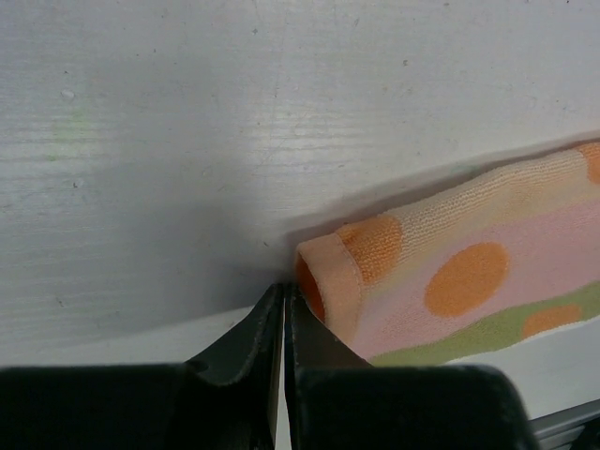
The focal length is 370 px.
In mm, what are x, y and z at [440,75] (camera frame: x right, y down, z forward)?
(46, -52, 124)

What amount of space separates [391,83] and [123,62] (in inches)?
3.16

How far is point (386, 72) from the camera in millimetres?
118

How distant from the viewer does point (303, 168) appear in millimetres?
126

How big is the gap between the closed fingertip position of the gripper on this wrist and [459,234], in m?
0.076

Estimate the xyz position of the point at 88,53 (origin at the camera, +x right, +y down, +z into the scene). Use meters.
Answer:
(-0.055, -0.044, 0.092)

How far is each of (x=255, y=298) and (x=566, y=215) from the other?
0.153 m

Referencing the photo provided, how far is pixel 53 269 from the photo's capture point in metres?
0.116

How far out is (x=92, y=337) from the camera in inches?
5.24

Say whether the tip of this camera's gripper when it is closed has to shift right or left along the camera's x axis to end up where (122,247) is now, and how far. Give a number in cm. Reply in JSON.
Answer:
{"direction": "left", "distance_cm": 5.2}

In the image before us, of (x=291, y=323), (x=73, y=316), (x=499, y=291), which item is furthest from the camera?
(x=499, y=291)

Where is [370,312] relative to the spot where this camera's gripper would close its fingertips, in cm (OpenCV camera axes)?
(3.6, 1.2, 0.7)

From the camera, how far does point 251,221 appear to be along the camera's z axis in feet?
0.425

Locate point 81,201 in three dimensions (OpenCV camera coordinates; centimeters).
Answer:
(-6.8, -0.8, 10.9)

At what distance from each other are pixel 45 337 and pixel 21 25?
9.9cm

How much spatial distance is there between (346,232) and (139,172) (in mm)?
73

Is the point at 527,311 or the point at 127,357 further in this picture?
the point at 527,311

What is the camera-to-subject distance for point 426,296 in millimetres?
171

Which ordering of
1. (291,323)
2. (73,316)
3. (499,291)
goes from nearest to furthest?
(291,323), (73,316), (499,291)

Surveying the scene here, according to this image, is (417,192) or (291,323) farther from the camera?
(417,192)

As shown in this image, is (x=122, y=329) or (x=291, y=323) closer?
(x=291, y=323)

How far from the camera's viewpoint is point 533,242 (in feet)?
0.582

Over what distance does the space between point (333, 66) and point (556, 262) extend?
163 millimetres

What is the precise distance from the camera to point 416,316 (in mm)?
176

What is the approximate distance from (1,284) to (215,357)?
0.085m

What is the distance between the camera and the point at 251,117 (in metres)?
0.112

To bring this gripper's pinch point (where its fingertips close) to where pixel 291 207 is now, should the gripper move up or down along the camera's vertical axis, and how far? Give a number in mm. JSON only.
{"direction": "up", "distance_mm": 32}
